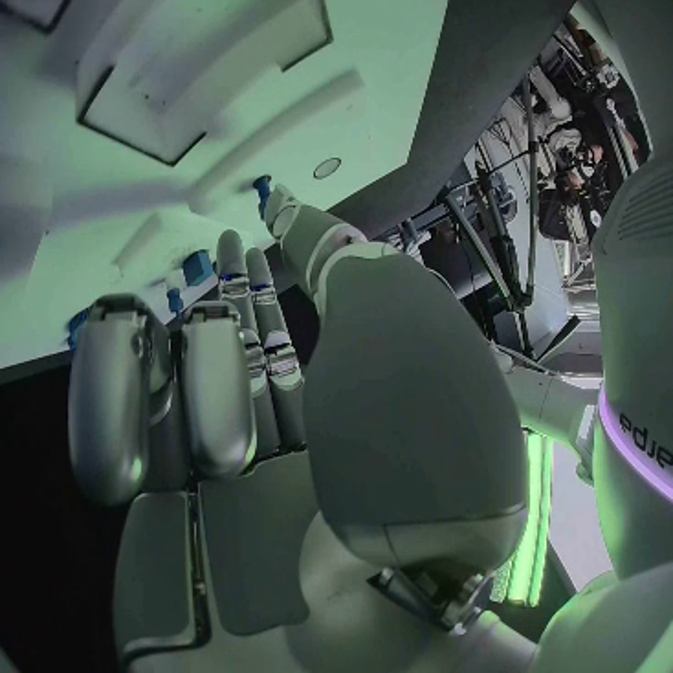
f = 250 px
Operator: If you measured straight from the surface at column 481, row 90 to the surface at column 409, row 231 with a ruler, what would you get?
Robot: ~112.8 centimetres.
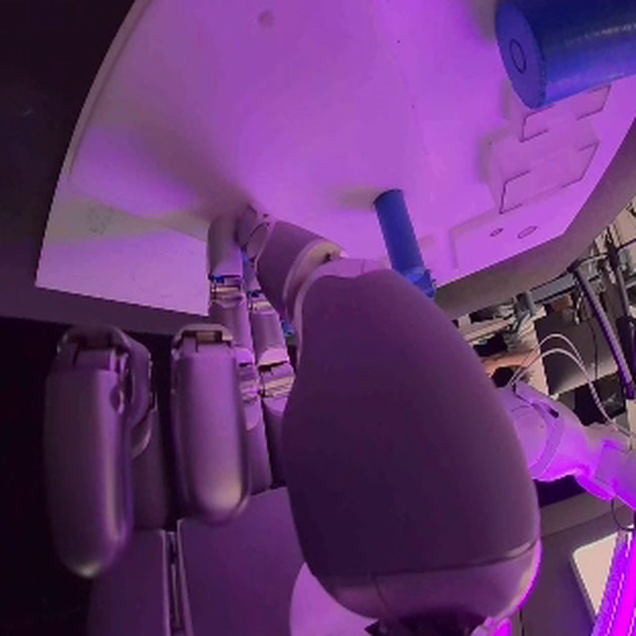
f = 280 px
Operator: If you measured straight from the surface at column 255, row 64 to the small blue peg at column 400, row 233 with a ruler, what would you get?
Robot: ~8.8 centimetres.
